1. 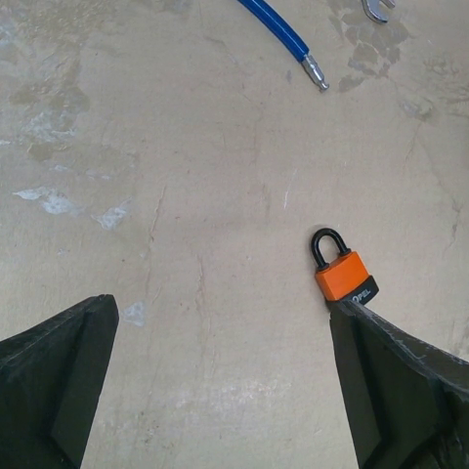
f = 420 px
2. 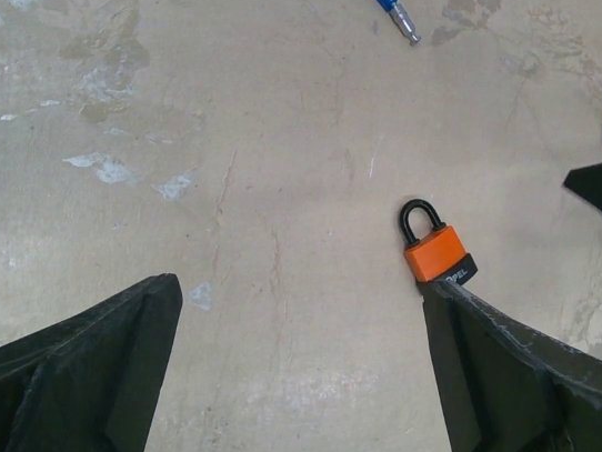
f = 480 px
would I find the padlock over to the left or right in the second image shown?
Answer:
right
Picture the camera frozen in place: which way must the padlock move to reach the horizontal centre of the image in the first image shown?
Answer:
left
